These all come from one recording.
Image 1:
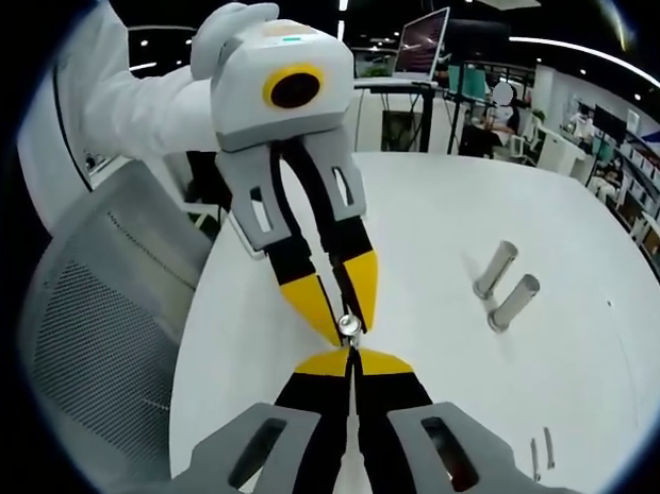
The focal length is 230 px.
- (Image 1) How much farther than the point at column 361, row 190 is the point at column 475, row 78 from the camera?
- 89.6 cm
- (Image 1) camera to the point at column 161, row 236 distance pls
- 22.3 cm
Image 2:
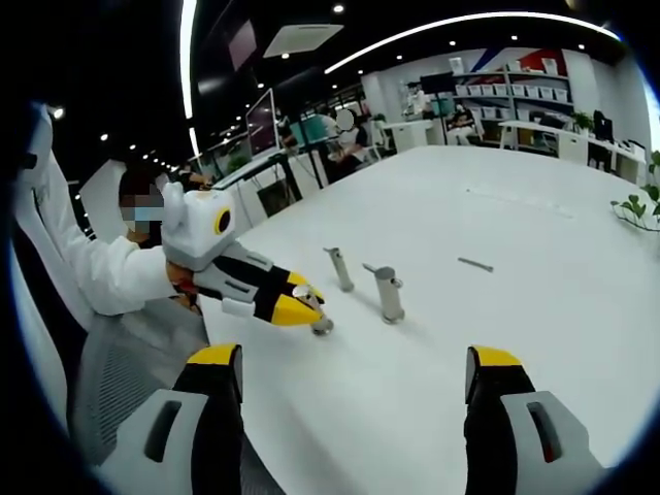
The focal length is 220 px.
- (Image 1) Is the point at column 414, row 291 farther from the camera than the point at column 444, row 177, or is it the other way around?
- the point at column 444, row 177
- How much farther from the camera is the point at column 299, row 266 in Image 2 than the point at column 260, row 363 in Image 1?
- 20.8 cm
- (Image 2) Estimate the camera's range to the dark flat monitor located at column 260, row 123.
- 72.2 cm
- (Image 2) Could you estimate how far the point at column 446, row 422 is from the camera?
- 12.1 cm
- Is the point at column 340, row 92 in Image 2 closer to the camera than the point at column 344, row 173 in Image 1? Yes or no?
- no
